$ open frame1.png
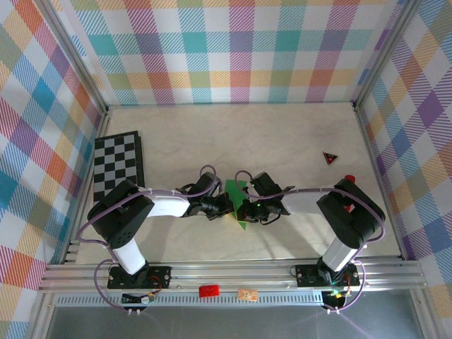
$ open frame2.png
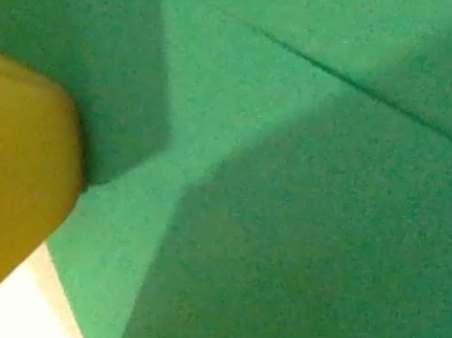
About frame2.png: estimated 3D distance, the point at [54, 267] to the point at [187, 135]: 3.5 cm
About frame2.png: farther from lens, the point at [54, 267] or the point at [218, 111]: the point at [54, 267]
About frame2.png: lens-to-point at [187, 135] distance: 7.2 cm
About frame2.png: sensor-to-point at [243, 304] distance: 7.5 cm
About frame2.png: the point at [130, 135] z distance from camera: 7.7 cm
